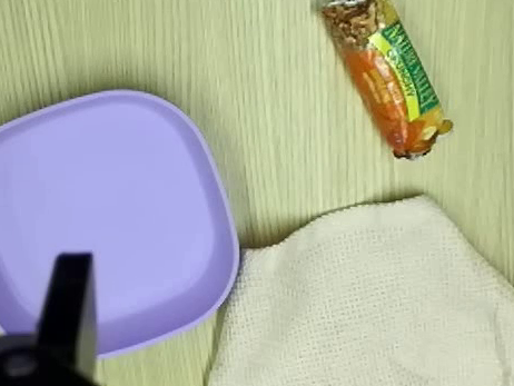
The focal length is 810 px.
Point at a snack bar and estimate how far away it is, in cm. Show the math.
Pixel: (391, 69)
Edge pixels: (354, 85), (417, 54)
Span in the image = √((417 - 354)² + (85 - 54)²) = 70 px
Physical span ≈ 4.4 cm
Distance = focal length × physical span / span in the image = 810 × 4.4 / 70 = 50.9 cm
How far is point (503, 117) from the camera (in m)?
0.575
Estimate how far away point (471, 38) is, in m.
0.556
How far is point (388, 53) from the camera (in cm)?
52.7
